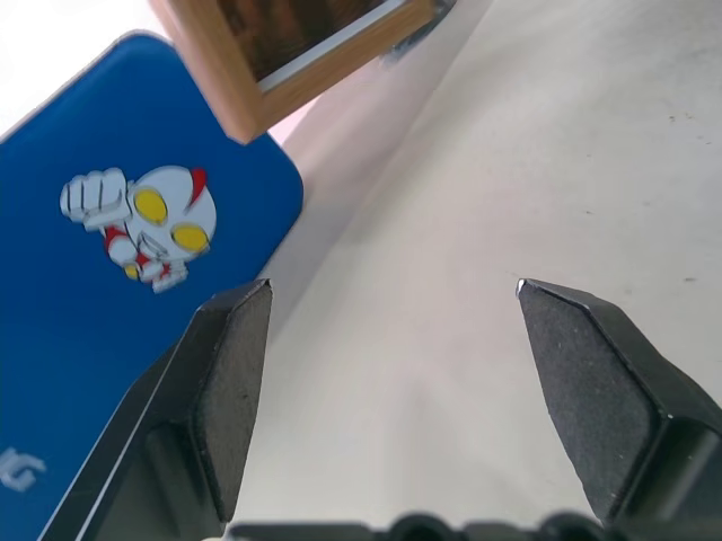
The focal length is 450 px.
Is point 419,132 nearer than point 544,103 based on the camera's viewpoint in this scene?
No

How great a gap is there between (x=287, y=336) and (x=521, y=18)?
0.851 ft

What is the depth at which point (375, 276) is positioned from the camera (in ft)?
0.715

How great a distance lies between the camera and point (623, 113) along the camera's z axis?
0.168 m

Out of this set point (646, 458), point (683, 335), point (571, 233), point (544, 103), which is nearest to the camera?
point (646, 458)

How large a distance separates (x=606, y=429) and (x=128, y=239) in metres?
0.289

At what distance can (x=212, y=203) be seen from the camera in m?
0.318

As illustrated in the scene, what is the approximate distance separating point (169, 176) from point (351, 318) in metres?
0.180

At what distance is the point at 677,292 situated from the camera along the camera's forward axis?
0.105m

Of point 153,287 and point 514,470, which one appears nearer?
point 514,470

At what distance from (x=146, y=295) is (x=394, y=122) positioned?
222mm

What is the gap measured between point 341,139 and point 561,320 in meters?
0.382

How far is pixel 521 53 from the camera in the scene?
263 mm

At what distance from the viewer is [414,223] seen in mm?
224

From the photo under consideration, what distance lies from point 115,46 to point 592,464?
1.171 feet

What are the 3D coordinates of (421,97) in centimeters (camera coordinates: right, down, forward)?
(4.6, -13.5, 34.2)

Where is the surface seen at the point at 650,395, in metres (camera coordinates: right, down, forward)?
(0.041, 0.017, 0.062)

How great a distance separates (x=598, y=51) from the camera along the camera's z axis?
8.15 inches

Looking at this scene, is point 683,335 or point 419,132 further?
point 419,132

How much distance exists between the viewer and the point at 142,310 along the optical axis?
0.287 metres

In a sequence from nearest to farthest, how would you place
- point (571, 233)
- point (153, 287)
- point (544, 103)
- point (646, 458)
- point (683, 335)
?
1. point (646, 458)
2. point (683, 335)
3. point (571, 233)
4. point (544, 103)
5. point (153, 287)

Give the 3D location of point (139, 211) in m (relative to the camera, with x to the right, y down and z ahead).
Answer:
(-0.145, -0.040, 0.289)

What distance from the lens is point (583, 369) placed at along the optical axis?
78mm
